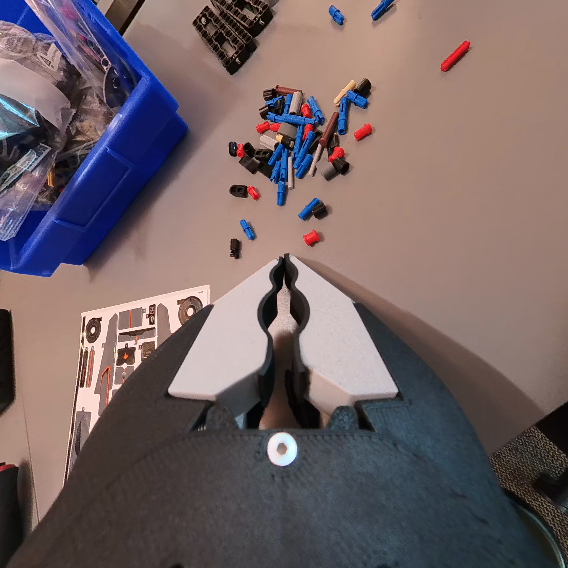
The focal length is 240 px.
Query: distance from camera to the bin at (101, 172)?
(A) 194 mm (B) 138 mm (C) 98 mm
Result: (A) 194 mm
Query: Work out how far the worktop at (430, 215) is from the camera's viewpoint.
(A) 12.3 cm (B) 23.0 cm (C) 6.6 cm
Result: (A) 12.3 cm
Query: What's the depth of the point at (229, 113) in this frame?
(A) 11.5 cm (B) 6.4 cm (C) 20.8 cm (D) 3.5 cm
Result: (C) 20.8 cm
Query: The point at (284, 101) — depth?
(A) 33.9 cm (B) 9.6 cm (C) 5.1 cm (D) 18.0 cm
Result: (D) 18.0 cm
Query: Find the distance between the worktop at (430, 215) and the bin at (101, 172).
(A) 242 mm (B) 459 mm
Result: (A) 242 mm
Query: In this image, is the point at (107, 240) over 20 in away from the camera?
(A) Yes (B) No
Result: (B) No
